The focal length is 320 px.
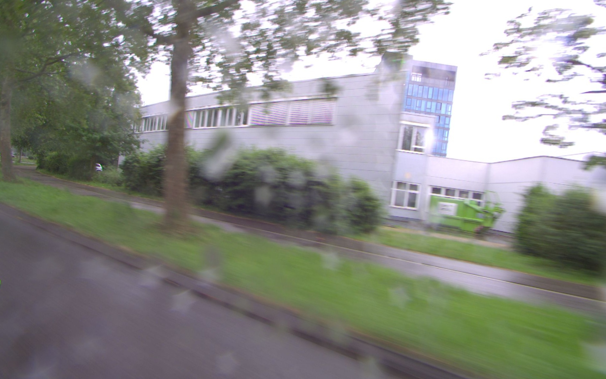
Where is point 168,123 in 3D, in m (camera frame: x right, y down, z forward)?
(-3.44, -1.61, 8.22)

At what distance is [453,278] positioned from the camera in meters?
7.60

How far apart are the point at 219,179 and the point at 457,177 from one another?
2120 centimetres

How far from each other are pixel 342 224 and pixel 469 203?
16.3 m

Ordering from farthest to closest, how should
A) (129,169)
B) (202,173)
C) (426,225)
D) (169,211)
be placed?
(426,225)
(129,169)
(202,173)
(169,211)

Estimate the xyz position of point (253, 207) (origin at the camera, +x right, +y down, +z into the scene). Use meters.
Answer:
(-2.44, 0.87, 15.75)

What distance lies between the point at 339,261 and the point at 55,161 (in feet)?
141

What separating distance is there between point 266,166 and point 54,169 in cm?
3498

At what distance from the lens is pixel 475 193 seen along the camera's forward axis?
28.4 metres

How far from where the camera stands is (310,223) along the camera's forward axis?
553 inches

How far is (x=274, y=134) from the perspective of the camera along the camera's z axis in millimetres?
26403

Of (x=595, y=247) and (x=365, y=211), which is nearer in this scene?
(x=595, y=247)

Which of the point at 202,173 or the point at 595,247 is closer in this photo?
the point at 595,247

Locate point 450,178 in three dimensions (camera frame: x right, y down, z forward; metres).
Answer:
(12.92, -0.96, 28.23)

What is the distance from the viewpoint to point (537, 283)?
314 inches

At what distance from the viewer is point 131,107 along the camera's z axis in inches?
1190

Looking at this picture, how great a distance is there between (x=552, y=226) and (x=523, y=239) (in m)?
2.77

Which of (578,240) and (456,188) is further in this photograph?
(456,188)

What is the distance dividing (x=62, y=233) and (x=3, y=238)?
3.50ft

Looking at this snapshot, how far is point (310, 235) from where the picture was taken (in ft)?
44.5

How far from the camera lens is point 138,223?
865cm

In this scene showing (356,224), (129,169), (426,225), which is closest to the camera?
(356,224)

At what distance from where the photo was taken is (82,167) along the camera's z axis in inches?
1256
